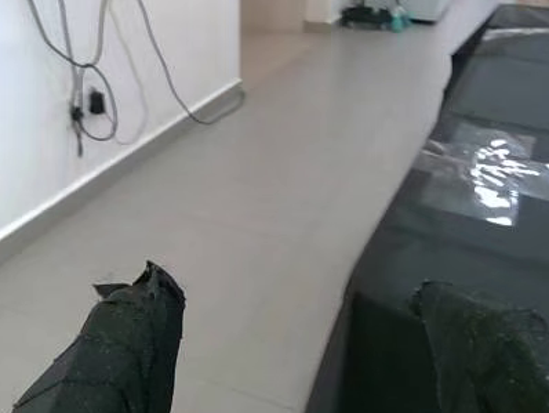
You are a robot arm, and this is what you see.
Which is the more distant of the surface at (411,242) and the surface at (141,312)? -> The surface at (411,242).
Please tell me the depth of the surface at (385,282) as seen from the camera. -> 25.9 cm.
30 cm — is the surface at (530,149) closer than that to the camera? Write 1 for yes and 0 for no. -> 0
